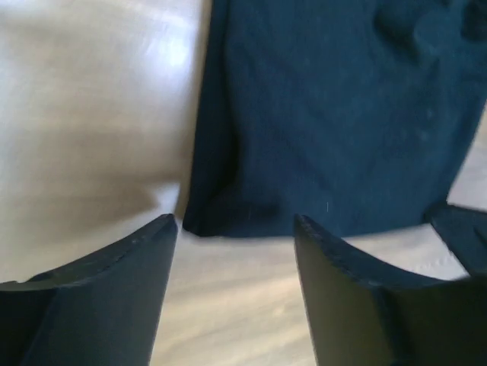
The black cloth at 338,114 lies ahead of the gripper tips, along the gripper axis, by 2.9 in.
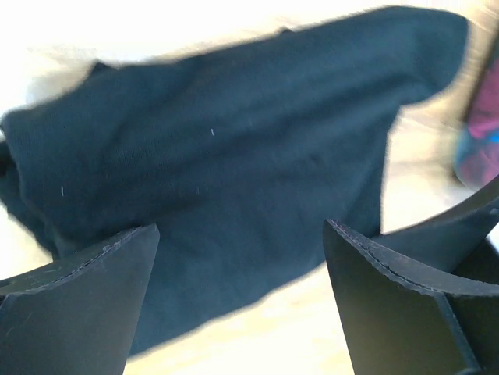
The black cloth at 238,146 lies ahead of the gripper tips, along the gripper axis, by 2.8 in.
